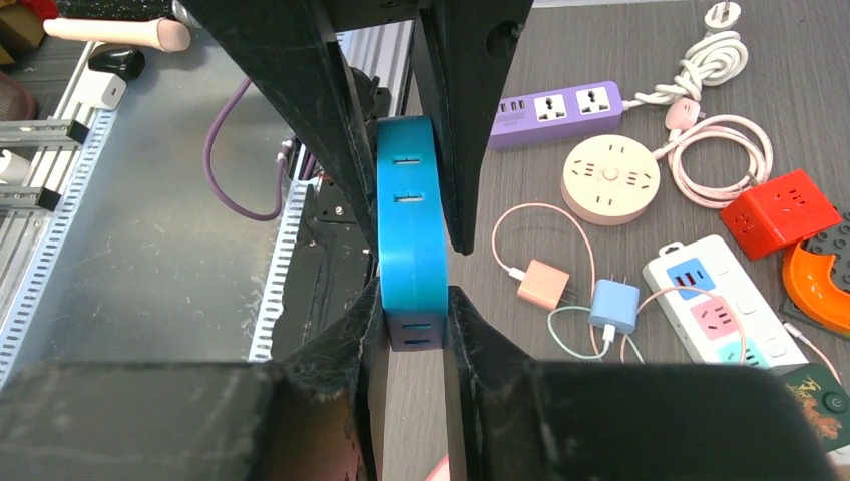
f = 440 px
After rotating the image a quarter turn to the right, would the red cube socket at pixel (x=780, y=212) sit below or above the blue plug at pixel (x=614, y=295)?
below
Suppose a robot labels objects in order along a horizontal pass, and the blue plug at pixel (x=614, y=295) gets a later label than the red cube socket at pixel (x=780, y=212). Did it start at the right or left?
right
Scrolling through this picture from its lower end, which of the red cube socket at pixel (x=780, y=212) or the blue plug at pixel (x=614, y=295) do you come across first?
the blue plug
